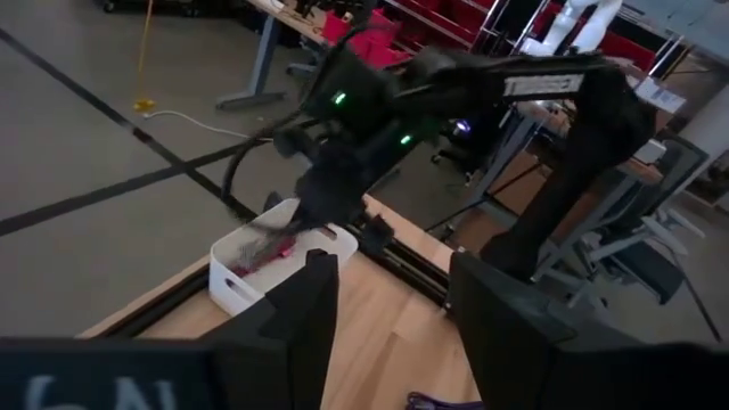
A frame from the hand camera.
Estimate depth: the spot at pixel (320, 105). 0.34m
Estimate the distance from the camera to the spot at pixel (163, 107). 2.36m
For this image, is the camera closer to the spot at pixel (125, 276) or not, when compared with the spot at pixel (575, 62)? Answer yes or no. No
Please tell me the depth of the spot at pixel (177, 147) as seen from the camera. 2.11m
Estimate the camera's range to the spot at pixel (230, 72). 3.20m
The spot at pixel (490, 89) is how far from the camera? 0.37m
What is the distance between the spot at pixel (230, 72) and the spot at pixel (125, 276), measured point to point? 2.33m
